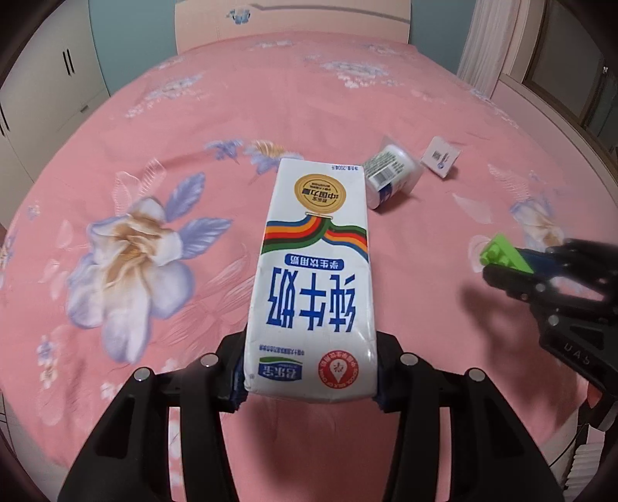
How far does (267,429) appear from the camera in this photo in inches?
5.03

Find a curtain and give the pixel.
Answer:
(483, 43)

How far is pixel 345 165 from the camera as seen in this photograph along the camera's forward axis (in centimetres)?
12.6

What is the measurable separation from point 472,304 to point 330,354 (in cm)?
18.8

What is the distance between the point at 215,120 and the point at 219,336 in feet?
1.198

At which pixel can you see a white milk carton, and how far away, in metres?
(315,270), 0.096 metres

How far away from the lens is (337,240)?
10.3 cm

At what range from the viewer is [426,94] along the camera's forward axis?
0.488 m

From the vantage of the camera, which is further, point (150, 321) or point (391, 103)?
point (391, 103)

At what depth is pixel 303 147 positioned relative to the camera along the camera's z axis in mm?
299

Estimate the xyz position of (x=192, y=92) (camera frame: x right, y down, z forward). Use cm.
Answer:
(-32.2, -44.6, 46.5)

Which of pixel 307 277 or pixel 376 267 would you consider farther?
pixel 376 267

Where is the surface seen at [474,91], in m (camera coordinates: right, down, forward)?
(0.708, -0.719, 0.651)

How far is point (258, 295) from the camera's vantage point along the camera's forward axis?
0.288ft

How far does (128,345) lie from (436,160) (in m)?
0.419

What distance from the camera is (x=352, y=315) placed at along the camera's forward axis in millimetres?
87

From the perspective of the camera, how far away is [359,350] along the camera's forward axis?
8.0 centimetres

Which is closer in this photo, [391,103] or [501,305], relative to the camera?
[501,305]

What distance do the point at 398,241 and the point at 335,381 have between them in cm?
18.7
